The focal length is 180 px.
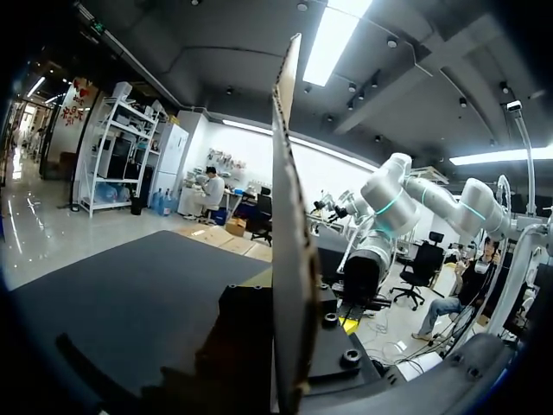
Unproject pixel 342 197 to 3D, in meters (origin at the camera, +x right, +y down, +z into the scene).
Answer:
(0.795, -0.064, 2.159)

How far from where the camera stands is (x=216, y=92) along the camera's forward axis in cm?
428.2

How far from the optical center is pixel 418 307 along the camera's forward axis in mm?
1835

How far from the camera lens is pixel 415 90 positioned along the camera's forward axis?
1.97 m

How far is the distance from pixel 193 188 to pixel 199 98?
8.806 feet

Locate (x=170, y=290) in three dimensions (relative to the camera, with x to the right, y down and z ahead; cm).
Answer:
(-24.2, 19.9, 32.4)

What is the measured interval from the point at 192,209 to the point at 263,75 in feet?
10.72

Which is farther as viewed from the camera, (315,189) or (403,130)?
(315,189)

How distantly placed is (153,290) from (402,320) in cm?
253.7

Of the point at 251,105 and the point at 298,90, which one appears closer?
the point at 298,90

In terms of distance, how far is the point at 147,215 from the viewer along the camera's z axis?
2.78 m

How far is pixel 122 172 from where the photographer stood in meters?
2.16

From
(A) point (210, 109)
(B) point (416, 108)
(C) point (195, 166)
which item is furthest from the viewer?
(C) point (195, 166)

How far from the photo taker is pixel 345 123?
3.61 meters

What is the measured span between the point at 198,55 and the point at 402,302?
5811 mm

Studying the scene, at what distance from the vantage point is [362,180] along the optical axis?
17.198 ft

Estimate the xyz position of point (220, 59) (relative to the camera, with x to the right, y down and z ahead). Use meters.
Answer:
(-1.162, -2.907, 2.716)

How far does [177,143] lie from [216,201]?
5.663 feet

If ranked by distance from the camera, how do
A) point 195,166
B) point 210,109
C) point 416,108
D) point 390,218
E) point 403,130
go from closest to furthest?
1. point 390,218
2. point 416,108
3. point 403,130
4. point 210,109
5. point 195,166

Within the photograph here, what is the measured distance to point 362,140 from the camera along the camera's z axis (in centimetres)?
450.6

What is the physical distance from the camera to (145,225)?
2.36m

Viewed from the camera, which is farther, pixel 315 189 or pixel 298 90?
pixel 315 189

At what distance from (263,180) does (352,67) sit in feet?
11.68
